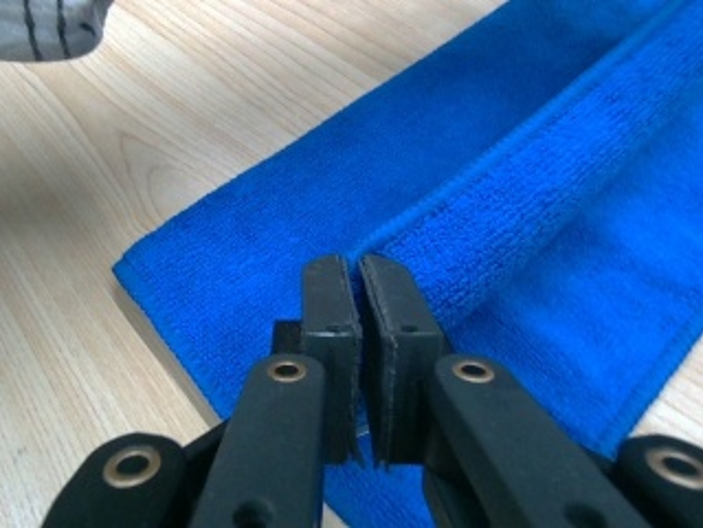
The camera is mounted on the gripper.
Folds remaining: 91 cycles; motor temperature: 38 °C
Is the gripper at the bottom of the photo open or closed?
It is closed, or very nearly so.
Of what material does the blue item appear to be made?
It appears to be made of a soft, looped-pile fabric.
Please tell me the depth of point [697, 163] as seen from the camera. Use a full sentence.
Point [697, 163] appears at a camera distance of 19.9 cm.
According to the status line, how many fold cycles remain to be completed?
91 cycles
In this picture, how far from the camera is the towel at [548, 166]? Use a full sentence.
The depth of the towel at [548, 166] is 15.9 cm.
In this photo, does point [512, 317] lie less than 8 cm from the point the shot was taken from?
nope
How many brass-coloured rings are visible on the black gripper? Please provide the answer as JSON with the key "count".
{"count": 4}
